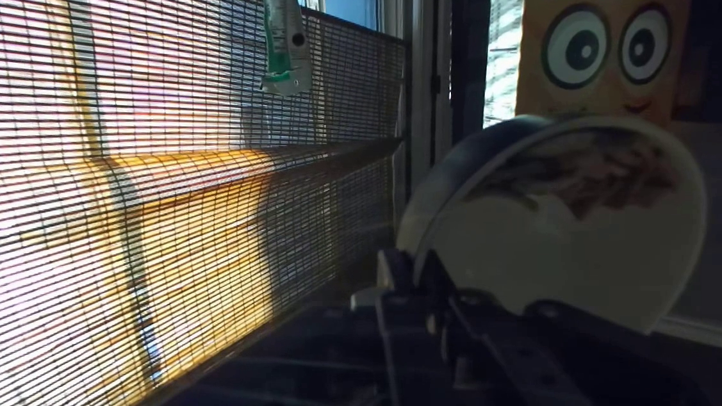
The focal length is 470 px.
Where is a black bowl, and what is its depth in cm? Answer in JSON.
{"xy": [553, 257], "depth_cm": 20.9}
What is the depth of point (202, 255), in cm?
145.7
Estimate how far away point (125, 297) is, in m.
1.289
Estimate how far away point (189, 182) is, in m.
1.387
